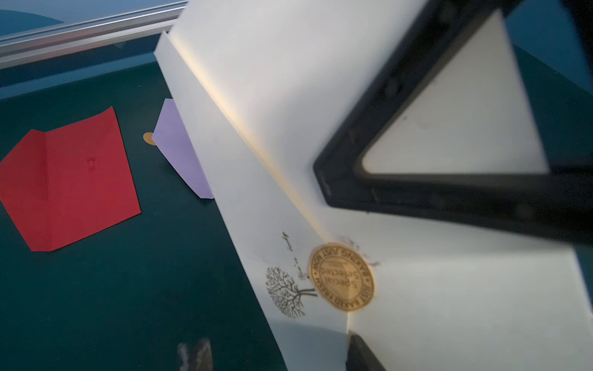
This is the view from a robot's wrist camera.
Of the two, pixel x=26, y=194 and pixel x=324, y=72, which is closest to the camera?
Looks like pixel x=324, y=72.
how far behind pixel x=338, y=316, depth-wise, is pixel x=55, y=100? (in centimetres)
Around 32.6 centimeters, I think.
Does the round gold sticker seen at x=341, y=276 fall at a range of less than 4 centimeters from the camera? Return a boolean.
False
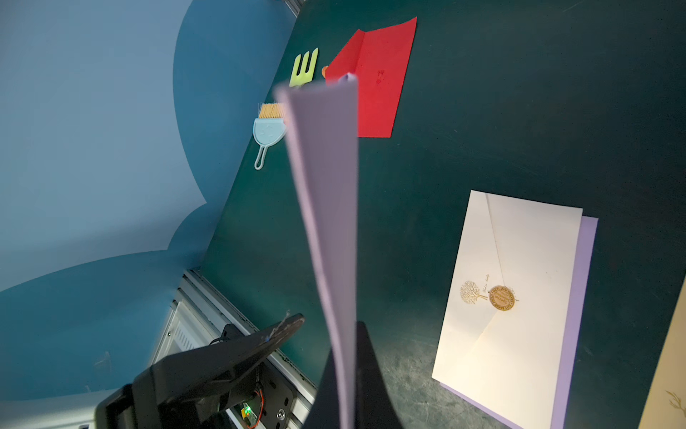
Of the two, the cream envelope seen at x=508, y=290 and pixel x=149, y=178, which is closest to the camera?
Looks like the cream envelope seen at x=508, y=290.
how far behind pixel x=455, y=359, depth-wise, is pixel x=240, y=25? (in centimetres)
Around 27.0 centimeters, I think.
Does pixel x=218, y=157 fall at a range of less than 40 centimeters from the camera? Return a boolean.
False
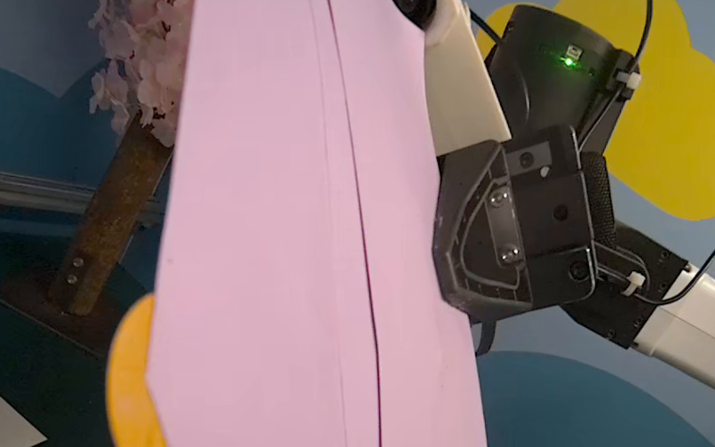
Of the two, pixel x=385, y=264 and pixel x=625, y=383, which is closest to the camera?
Looks like pixel x=385, y=264.
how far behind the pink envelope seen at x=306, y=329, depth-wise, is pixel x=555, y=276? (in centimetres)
Around 15.9 centimeters, I think.
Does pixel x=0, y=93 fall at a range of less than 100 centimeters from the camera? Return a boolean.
True
